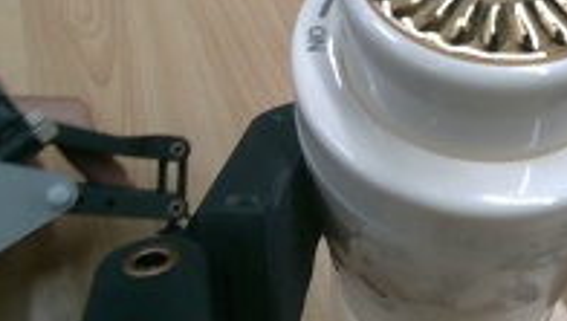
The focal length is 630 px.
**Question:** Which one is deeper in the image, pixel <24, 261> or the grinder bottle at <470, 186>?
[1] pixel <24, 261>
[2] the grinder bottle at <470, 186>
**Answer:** 1

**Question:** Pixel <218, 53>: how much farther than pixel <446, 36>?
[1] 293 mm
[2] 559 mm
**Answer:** 1

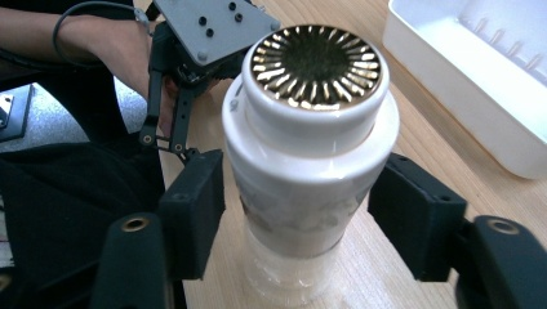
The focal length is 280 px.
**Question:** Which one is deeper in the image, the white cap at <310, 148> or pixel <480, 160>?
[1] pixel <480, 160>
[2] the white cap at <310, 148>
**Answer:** 1

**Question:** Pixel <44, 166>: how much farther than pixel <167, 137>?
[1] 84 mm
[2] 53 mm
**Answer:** 2

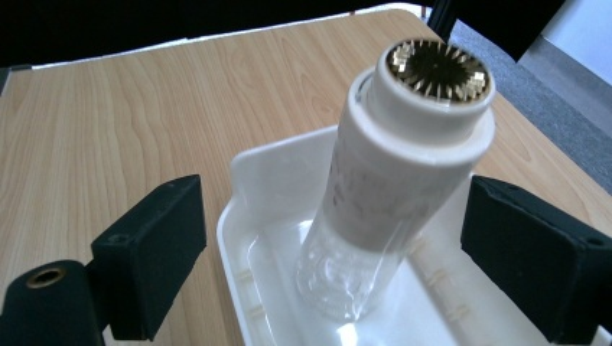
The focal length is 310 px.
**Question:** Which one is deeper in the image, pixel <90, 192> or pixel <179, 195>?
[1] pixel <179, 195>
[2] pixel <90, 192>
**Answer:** 2

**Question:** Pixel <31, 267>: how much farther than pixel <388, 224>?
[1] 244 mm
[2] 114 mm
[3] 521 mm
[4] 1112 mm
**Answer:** 2

